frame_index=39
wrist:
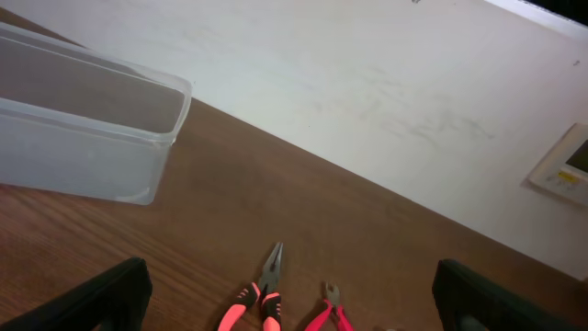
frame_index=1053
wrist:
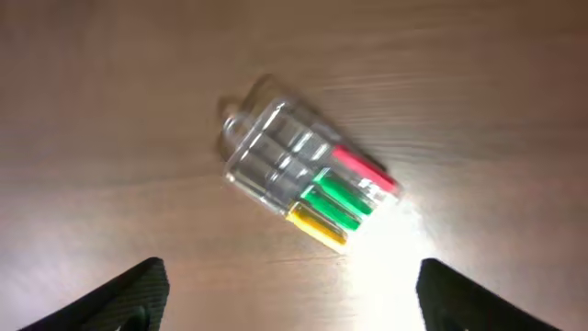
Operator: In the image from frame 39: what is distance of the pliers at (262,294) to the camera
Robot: 28.5 centimetres
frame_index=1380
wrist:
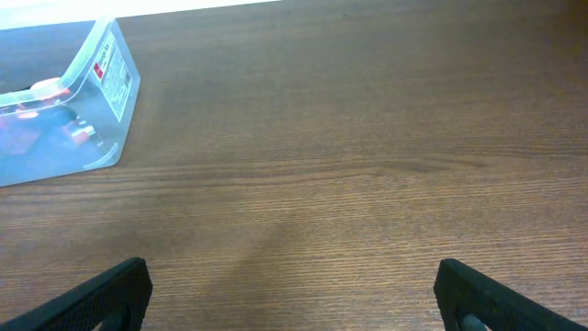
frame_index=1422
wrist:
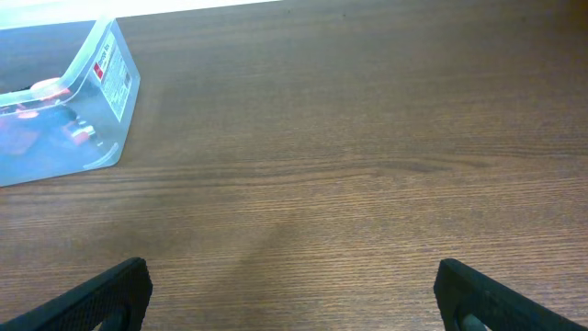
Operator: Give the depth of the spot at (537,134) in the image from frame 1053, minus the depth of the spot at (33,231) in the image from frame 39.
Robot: -3.8 centimetres
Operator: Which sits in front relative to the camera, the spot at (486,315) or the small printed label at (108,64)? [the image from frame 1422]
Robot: The spot at (486,315)
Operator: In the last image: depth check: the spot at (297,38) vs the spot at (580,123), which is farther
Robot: The spot at (297,38)
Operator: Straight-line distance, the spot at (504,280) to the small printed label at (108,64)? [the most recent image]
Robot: 38.2 centimetres
